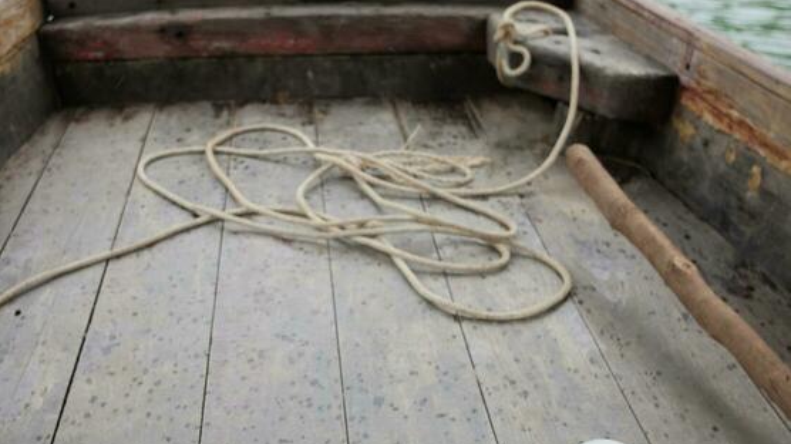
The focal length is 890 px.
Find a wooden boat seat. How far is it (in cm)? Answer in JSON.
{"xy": [599, 74], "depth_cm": 136.5}
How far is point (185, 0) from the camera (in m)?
1.725
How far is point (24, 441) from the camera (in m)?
0.877
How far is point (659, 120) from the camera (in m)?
1.368
